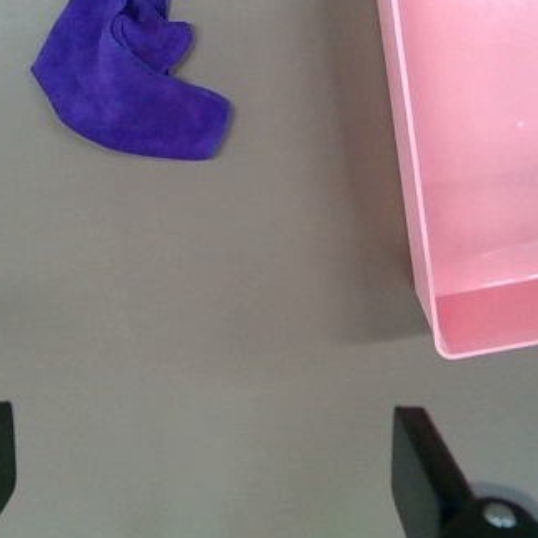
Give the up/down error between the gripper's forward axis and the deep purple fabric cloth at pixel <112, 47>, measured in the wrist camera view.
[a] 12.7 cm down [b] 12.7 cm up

[b]

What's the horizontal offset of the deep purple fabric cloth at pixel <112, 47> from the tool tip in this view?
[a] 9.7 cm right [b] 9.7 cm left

[b]

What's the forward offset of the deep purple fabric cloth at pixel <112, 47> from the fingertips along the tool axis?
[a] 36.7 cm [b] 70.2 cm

[a]

